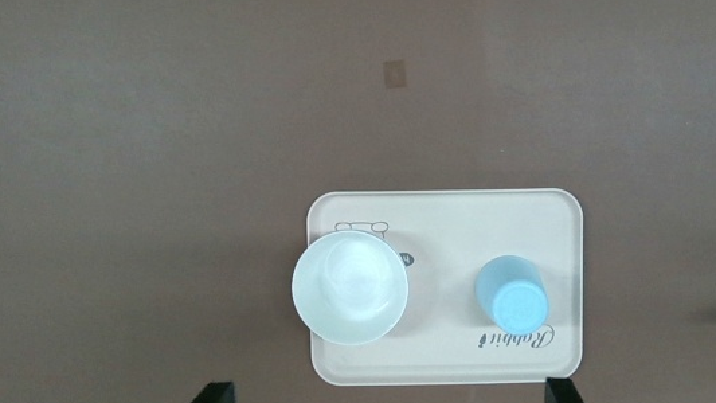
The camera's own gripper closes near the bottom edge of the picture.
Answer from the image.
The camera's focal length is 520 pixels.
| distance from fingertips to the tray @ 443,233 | 42 centimeters |
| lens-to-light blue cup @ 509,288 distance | 51 centimeters |
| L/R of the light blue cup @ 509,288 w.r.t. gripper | Right |
